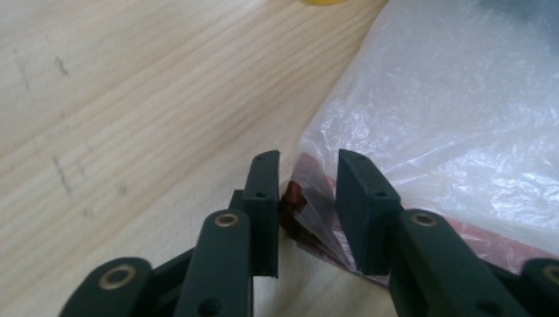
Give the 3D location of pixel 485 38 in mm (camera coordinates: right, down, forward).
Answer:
(100, -58, 138)

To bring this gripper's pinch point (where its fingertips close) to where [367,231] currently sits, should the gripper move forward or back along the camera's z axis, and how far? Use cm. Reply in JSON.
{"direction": "back", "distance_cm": 3.9}

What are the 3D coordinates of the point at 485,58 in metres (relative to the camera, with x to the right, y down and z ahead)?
(0.097, -0.047, 0.135)

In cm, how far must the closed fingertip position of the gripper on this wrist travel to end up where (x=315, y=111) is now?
3.7

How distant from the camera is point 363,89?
137 millimetres

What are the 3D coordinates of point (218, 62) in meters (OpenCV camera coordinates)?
(-0.034, -0.052, 0.157)

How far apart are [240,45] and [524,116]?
5.50 inches

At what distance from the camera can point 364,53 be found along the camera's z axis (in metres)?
0.147

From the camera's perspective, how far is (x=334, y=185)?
0.101 m

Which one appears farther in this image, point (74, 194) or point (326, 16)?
point (326, 16)

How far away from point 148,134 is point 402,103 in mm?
122

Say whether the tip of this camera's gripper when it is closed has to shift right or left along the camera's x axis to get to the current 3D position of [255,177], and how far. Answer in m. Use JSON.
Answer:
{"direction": "left", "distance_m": 0.017}

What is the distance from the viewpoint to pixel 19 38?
0.612ft

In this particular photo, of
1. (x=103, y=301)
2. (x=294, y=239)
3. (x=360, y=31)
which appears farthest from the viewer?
(x=360, y=31)

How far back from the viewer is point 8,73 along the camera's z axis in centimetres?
17.3

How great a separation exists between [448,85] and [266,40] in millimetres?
96

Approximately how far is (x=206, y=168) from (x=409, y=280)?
0.301ft

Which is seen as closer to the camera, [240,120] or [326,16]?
[240,120]

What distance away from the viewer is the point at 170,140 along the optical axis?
0.137 meters

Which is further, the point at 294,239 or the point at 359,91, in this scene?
the point at 359,91

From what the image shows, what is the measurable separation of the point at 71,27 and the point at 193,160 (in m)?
0.142

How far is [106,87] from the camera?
0.517ft

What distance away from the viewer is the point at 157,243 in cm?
11.5

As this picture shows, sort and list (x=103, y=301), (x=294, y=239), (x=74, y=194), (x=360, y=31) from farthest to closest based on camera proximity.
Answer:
(x=360, y=31)
(x=74, y=194)
(x=294, y=239)
(x=103, y=301)

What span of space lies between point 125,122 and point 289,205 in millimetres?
102

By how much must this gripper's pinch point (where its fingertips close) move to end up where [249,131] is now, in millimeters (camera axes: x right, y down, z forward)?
(-24, -20, 21)

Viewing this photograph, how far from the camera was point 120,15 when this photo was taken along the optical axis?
186 mm
